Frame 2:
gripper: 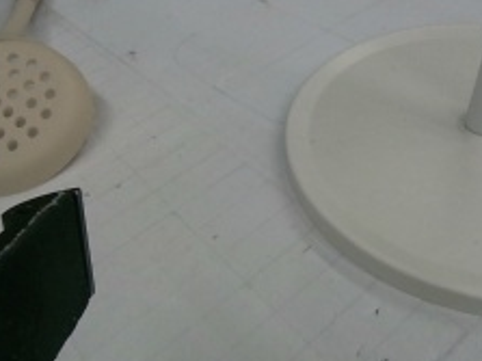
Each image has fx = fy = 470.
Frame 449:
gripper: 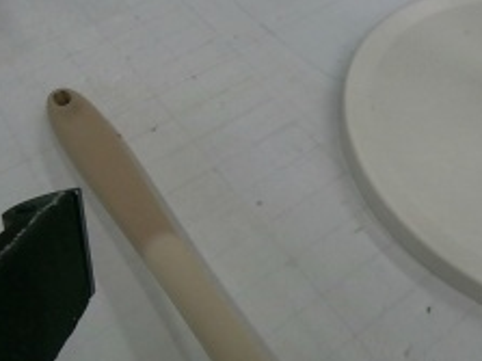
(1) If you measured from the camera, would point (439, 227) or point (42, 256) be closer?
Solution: point (42, 256)
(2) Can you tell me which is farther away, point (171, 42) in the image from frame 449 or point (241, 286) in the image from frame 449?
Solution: point (171, 42) in the image from frame 449
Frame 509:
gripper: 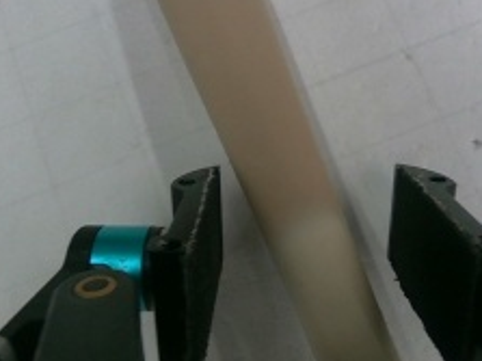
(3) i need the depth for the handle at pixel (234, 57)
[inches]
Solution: 3.4 inches
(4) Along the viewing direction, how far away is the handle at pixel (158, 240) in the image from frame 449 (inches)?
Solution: 7.3 inches
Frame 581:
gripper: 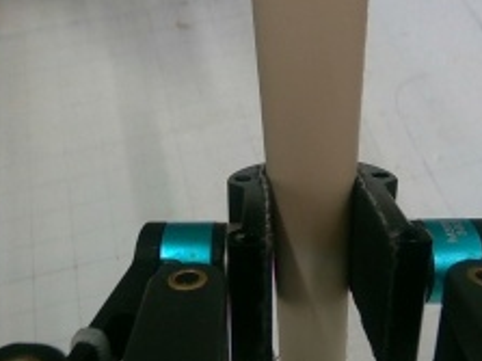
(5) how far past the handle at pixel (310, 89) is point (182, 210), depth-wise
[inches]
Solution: 8.2 inches
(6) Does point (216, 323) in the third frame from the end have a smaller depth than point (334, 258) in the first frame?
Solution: yes
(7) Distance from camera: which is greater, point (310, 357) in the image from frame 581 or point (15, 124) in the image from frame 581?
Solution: point (15, 124) in the image from frame 581
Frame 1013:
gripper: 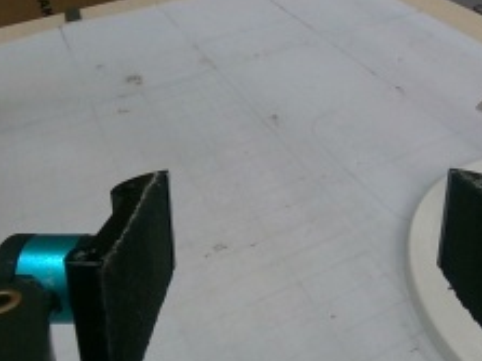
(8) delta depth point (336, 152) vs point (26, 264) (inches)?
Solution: 11.1 inches
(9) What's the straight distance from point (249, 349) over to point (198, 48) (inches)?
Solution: 14.0 inches
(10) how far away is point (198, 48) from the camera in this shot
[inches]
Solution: 20.0 inches
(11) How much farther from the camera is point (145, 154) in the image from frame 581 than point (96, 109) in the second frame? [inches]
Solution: 2.9 inches
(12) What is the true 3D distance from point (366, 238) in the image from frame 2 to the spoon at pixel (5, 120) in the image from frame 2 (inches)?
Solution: 8.1 inches
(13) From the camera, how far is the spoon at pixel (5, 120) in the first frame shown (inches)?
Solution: 10.6 inches
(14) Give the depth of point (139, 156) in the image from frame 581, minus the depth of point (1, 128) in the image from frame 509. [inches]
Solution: 7.3 inches
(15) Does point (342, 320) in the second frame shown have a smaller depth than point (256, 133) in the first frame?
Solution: yes
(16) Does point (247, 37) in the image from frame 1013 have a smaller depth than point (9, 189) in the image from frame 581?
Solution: no
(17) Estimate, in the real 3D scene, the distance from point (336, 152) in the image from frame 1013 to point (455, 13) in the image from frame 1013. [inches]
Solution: 12.7 inches
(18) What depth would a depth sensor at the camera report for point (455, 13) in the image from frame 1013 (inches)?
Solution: 21.8 inches
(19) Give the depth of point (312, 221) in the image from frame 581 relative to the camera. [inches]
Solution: 3.5 inches
